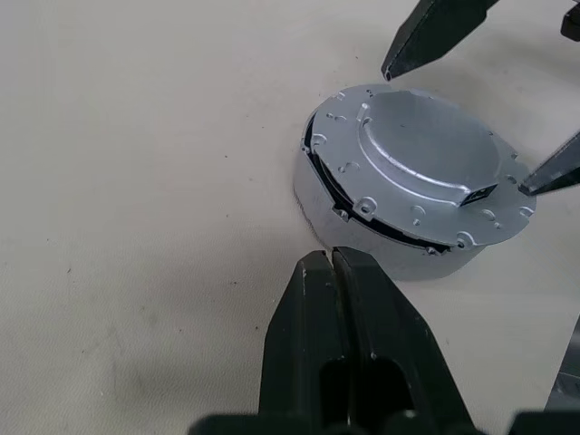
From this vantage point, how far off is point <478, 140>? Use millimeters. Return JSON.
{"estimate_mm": 143}
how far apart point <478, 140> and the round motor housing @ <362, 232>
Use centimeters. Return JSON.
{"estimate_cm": 6.4}
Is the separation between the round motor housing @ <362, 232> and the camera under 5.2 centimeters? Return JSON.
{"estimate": false}
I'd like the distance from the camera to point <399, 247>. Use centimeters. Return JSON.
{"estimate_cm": 12.6}
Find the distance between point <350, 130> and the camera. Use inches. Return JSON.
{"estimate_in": 5.6}
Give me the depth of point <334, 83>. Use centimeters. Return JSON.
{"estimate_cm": 21.0}
